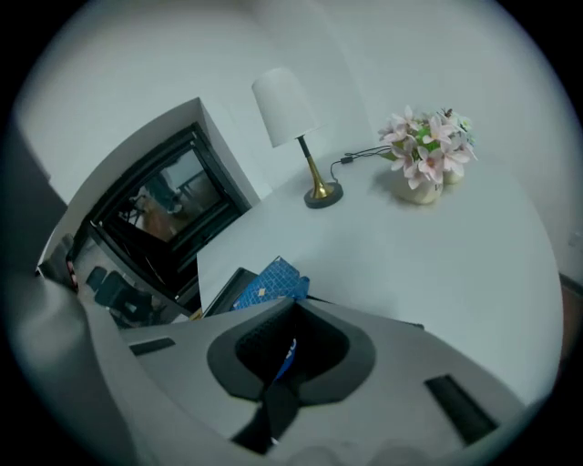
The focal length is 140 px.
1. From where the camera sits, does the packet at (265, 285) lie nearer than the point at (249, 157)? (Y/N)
Y
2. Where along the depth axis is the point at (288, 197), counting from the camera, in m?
It's roughly 0.58 metres from the lens.
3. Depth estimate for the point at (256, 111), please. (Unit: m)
0.56 metres, roughly.
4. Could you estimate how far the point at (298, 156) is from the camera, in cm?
Roughly 78 centimetres.
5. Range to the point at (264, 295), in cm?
15 centimetres from the camera.
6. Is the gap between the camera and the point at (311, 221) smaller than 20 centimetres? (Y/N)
N
